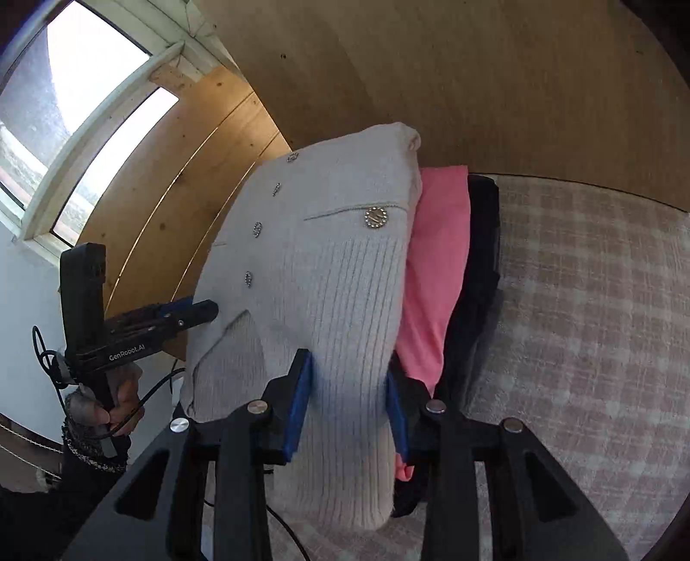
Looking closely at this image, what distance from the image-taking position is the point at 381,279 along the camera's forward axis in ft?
0.358

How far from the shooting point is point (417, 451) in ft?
0.203

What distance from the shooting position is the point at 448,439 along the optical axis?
2.38 inches

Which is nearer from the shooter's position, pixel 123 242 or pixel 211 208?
pixel 123 242

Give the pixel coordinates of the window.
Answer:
(65,108)

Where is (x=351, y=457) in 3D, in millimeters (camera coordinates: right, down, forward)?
(3, 72, 96)

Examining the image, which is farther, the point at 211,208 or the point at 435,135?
the point at 211,208

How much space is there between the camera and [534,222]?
19.7 cm

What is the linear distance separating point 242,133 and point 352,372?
0.434m

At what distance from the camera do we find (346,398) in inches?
4.01

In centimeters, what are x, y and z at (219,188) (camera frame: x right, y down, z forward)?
(-19.9, -15.6, 36.9)

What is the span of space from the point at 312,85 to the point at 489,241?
0.275 m

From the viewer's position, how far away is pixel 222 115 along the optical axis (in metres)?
0.340

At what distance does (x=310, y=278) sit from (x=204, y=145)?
0.363 m

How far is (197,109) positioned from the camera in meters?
0.304

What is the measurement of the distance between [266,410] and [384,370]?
0.047 meters

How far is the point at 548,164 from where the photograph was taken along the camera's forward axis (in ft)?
0.599

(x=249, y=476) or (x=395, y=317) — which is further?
(x=395, y=317)
